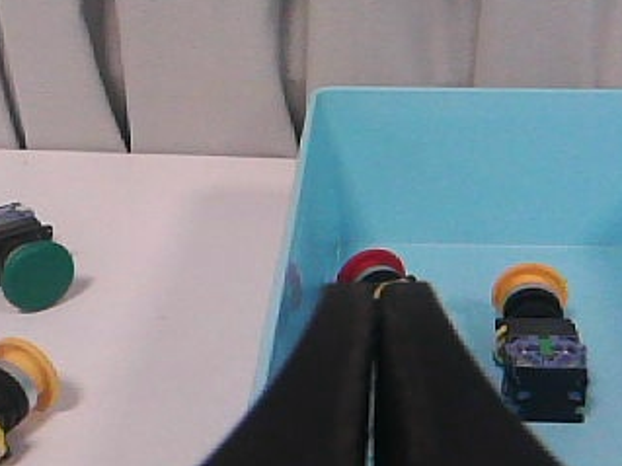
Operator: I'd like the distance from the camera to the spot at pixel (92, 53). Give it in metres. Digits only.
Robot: 0.678
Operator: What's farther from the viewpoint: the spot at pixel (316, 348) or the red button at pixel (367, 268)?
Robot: red button at pixel (367, 268)
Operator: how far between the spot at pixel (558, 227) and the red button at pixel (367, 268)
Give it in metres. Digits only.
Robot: 0.142
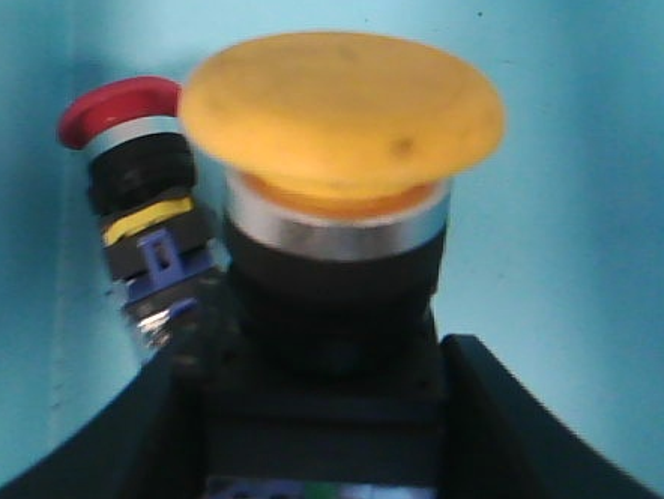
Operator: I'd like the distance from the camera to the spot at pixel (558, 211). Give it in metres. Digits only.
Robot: 0.232
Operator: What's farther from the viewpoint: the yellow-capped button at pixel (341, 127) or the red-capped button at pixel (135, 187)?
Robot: red-capped button
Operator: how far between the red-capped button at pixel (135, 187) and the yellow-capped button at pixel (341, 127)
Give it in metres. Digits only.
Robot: 0.131
